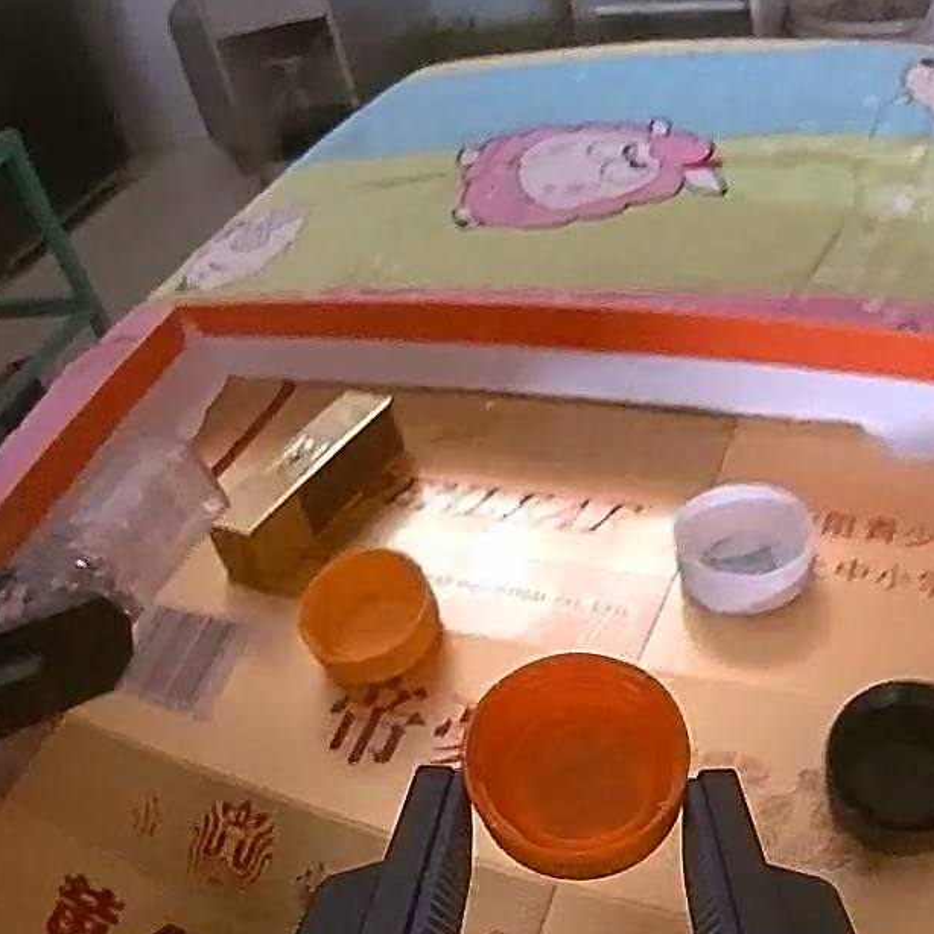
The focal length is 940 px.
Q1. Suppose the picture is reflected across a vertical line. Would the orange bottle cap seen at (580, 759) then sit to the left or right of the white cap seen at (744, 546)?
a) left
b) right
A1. b

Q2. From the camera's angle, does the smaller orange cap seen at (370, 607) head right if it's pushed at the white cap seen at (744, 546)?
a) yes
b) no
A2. a

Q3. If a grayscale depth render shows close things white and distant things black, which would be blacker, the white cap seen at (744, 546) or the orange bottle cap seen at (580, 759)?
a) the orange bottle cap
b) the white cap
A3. b

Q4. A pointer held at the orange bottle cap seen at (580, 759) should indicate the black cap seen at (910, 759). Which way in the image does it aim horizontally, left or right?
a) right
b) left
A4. a

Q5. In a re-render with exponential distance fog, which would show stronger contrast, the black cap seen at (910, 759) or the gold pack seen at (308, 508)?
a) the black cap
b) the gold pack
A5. a

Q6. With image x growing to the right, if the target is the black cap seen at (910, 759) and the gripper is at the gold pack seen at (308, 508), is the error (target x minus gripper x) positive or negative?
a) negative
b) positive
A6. b

